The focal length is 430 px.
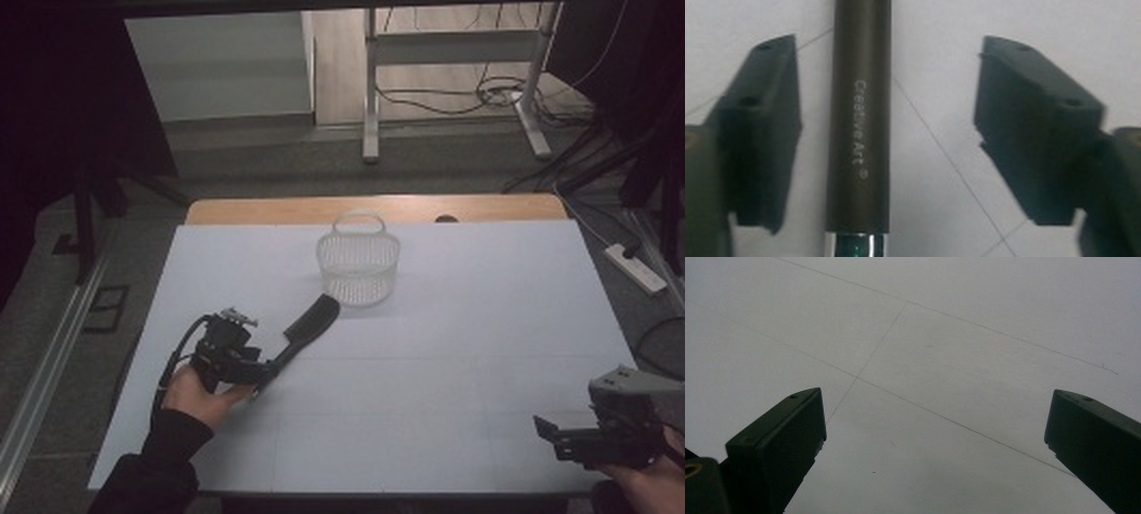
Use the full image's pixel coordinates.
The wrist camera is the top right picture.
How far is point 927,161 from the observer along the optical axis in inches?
5.83

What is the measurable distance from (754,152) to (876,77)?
5.8 centimetres

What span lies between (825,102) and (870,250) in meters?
0.05

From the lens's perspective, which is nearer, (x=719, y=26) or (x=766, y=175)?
(x=766, y=175)

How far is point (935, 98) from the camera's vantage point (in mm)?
152

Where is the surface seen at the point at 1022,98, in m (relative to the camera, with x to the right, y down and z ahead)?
(0.023, -0.006, 0.094)

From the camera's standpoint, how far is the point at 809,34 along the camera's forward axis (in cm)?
14.2

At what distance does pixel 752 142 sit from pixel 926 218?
8.0cm

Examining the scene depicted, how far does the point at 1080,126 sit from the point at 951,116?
7.1 cm

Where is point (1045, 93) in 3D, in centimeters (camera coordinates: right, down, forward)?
(2.6, -0.7, 8.7)

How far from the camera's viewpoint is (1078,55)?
0.17m

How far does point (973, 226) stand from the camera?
0.492 feet

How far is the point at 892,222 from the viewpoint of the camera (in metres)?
0.14

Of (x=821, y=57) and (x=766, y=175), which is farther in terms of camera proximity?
(x=821, y=57)

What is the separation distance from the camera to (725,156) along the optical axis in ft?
0.26

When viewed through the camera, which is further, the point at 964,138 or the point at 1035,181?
the point at 964,138

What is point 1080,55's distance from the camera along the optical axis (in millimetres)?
170

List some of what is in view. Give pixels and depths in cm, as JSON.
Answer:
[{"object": "comb", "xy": [859, 73], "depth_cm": 12.9}]
